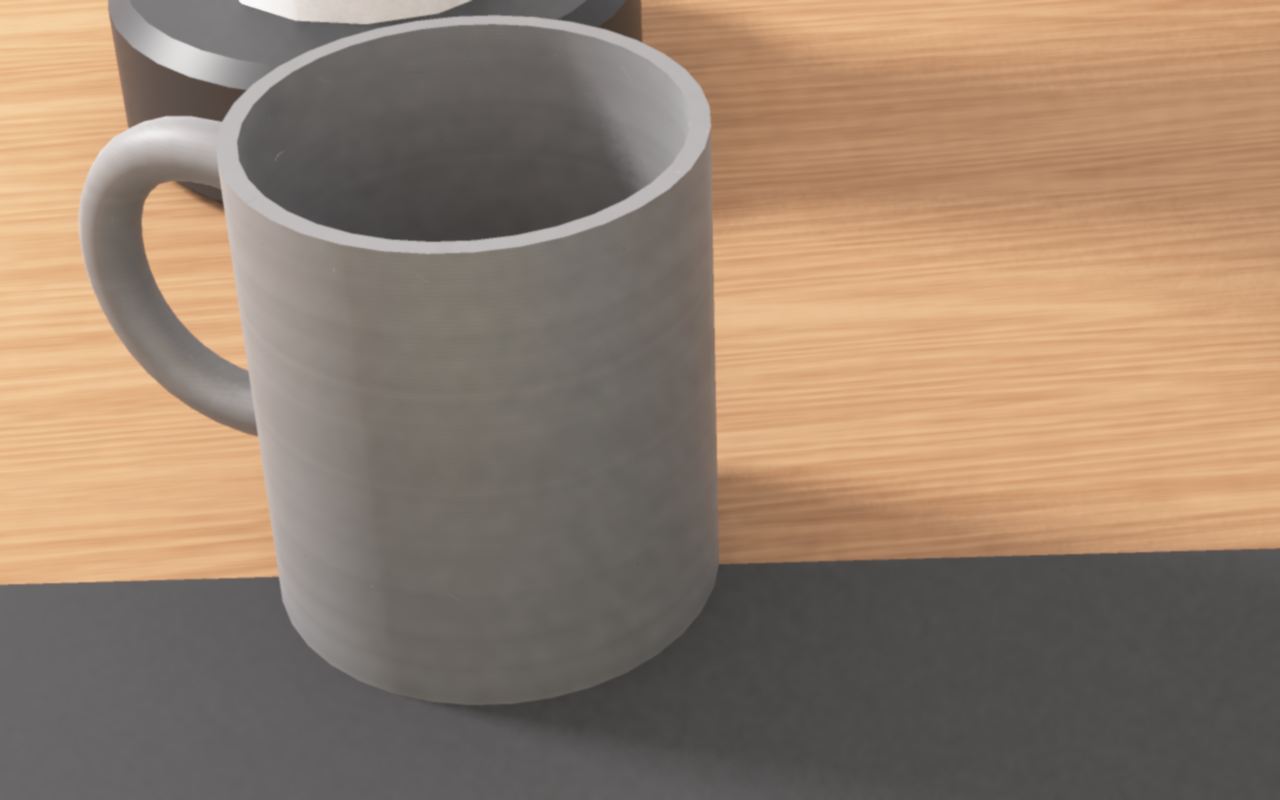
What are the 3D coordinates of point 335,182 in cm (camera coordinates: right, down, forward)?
(-4.8, -3.4, 38.8)

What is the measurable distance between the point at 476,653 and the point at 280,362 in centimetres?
5.3

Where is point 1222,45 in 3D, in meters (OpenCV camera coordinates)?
(0.129, -0.078, 0.546)

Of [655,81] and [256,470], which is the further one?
[256,470]

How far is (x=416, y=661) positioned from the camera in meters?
0.37

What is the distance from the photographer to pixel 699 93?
36.2 cm

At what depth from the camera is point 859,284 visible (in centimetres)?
47.0

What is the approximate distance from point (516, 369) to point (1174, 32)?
0.27 metres

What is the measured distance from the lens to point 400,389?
341 mm

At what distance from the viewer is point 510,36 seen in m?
0.38

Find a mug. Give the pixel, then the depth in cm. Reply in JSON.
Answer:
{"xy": [456, 377], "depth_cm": 33.8}

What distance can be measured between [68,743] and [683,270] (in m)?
0.12

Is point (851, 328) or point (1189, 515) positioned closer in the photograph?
point (1189, 515)

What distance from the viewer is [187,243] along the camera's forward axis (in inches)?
19.31

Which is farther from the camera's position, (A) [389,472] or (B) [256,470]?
(B) [256,470]

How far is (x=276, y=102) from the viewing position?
1.214 ft

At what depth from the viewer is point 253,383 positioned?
367mm

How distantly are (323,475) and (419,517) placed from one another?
0.052ft
